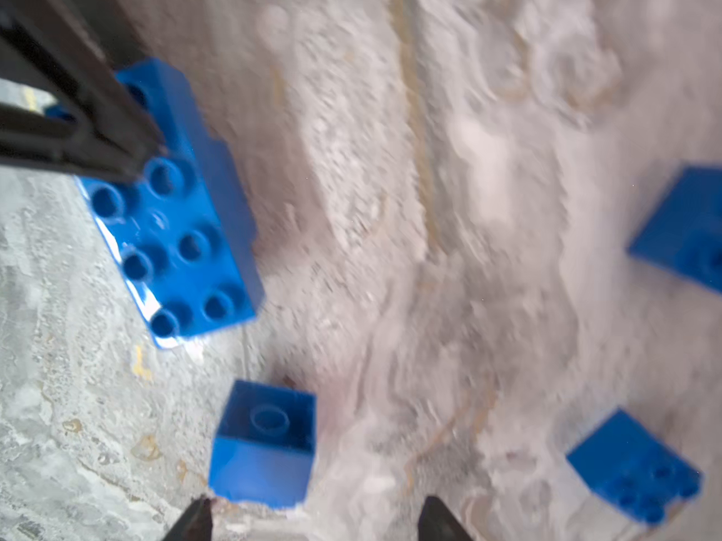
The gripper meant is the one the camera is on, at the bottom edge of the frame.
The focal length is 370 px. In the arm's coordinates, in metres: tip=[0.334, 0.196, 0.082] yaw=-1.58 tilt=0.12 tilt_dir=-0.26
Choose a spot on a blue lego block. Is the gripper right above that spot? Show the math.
Blue lego block: pixel (267, 432)
Going straight down, the gripper lands at: (310, 451)
Error right in the image ≈ -0.014 m
Error up in the image ≈ 0.004 m
Image right, in the arm's axes = (cos(yaw), sin(yaw)) = (cos(-1.58), sin(-1.58)) = (-0.009, -1.000)
Image up, in the arm's axes = (-sin(yaw), cos(yaw)) = (1.000, -0.009)
Move = error right * image right + error up * image up = -0.014 * (-0.009, -1.000) + 0.004 * (1.000, -0.009) = (0.004, 0.014) m
New position = tip + move = (0.334, 0.196) + (0.004, 0.014) = (0.338, 0.210) m
Distance to move = sqrt(0.004^2 + 0.014^2) = 0.015 m
Lined up (within 0.02 m)? 0.015 < 0.02, so yes
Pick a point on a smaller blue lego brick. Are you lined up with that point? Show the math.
Smaller blue lego brick: pixel (630, 470)
Going straight down, the gripper lands at: (310, 451)
Error right in the image ≈ 0.128 m
Error up in the image ≈ -0.028 m
Image right, in the arm's axes = (cos(yaw), sin(yaw)) = (cos(-1.58), sin(-1.58)) = (-0.009, -1.000)
Image up, in the arm's axes = (-sin(yaw), cos(yaw)) = (1.000, -0.009)
Move = error right * image right + error up * image up = 0.128 * (-0.009, -1.000) + (-0.028) * (1.000, -0.009) = (-0.029, -0.128) m
New position = tip + move = (0.334, 0.196) + (-0.029, -0.128) = (0.305, 0.068) m
Distance to move = sqrt((-0.029)^2 + (-0.128)^2) = 0.131 m
Lined up (within 0.02 m)? 0.131 >= 0.02, so no
